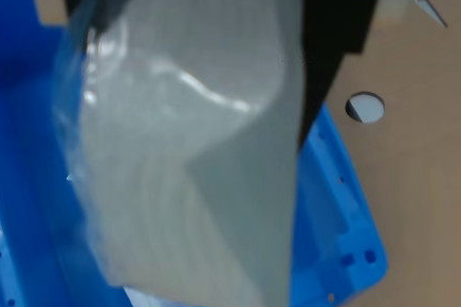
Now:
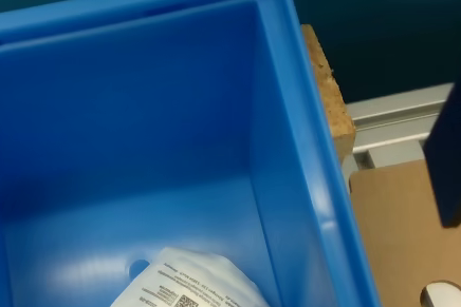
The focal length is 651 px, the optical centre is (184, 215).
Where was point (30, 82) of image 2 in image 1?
out of view
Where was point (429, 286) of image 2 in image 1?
[352, 98]
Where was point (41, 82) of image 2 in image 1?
out of view
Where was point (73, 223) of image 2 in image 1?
[59, 84]
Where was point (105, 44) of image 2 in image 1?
out of view
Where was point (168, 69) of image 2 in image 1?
out of view
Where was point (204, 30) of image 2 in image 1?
out of view
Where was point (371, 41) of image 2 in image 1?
out of view
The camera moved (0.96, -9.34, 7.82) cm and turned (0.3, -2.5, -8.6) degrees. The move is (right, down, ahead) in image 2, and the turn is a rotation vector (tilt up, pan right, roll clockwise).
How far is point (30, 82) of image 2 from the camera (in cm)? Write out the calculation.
In image 1: out of view, so can't triangulate
Depth by eye ≈ 24.9 cm
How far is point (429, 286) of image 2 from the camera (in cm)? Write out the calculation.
In image 1: (352, 98)
Lens distortion: small
Without the rotation = (352, 98) rotated by (-0.3, 2.5, 8.6) degrees = (398, 129)
Shift in y = 129 - 286 = -157 px
Pixels from centre = 129 - 215 = -86 px
Depth = (focal length × move down - pixels from centre × move ahead) / shift = (651 × (-9.34) - (-86) × 7.82) / (-157) = (-6080.34 - (-672.52)) / (-157) = -5407.82 / (-157) = 34.4 cm
